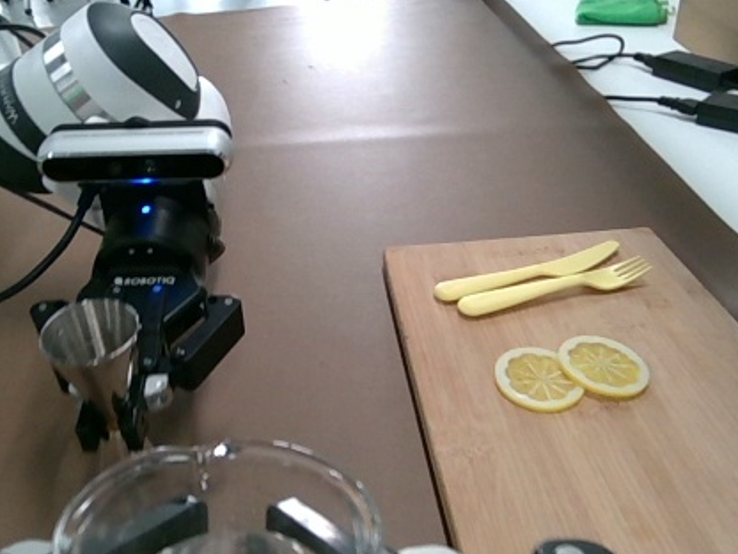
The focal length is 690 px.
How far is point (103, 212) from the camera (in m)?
0.410
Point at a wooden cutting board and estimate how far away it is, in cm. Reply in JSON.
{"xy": [715, 480], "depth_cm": 38.0}
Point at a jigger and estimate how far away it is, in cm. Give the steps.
Position in the image: (87, 340)
Edge pixels: (71, 386), (139, 321)
Apparent span = √((139 − 71)² + (386 − 321)²) = 94 px
Real span ≈ 4.2 cm
Distance = focal length × real span ÷ apparent span = 690 × 4.2 ÷ 94 = 30.8 cm
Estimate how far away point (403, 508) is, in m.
0.403
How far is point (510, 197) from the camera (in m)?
0.704
